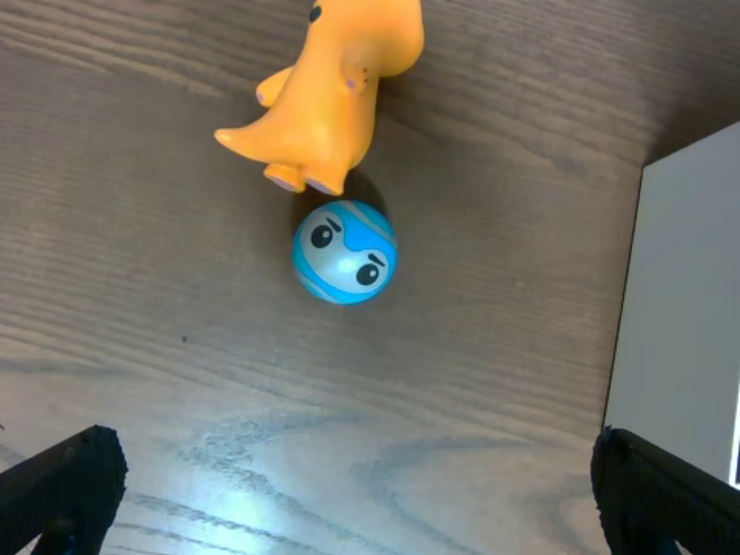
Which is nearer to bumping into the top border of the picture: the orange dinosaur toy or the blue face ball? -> the orange dinosaur toy
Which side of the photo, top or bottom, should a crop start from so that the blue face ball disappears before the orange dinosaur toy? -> bottom
